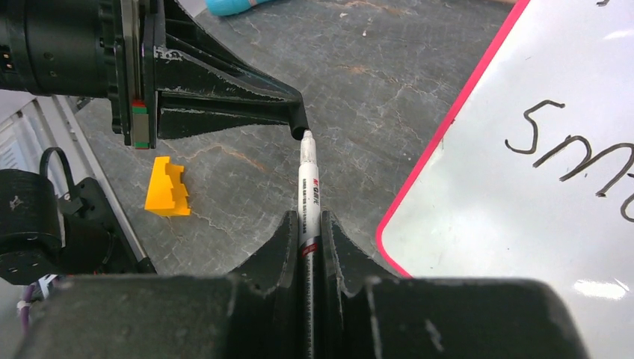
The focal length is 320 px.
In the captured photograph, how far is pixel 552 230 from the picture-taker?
199 millimetres

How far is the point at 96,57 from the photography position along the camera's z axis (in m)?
0.164

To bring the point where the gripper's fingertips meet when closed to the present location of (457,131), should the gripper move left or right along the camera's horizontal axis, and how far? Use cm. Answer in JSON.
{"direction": "right", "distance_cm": 9.8}

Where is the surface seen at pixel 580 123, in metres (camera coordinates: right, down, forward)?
(0.146, -0.032, 0.176)

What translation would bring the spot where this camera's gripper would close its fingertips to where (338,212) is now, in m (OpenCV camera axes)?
(0.025, 0.017, 0.190)

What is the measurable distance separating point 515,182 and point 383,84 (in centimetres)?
21.7

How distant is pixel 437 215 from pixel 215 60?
0.189 meters

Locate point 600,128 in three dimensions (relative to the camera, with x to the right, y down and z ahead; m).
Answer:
(0.153, -0.028, 0.171)

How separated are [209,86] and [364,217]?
213 mm

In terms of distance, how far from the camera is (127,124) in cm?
17.0

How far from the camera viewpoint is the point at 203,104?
178 millimetres

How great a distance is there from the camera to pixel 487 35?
37.6 cm

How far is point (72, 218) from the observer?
337mm

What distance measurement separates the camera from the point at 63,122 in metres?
0.482

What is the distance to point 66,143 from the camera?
0.464 metres

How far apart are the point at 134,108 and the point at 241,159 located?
22.5cm

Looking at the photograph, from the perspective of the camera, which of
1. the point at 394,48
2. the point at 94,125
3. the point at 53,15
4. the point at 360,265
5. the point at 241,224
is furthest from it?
the point at 94,125

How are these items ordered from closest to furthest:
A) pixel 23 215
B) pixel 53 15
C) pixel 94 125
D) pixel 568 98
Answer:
pixel 53 15 → pixel 568 98 → pixel 23 215 → pixel 94 125

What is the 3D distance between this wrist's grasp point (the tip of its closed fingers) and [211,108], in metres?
0.087

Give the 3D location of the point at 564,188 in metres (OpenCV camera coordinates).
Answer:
(0.147, 0.004, 0.189)

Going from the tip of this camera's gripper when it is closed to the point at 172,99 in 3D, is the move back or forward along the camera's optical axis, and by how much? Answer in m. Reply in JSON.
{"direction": "forward", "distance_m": 0.021}

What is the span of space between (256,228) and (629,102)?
30.8cm

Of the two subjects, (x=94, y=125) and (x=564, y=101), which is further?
(x=94, y=125)

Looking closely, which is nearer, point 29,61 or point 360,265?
point 360,265

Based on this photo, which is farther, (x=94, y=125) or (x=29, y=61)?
(x=94, y=125)

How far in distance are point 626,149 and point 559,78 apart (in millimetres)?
50

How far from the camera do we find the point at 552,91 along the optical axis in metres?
0.180
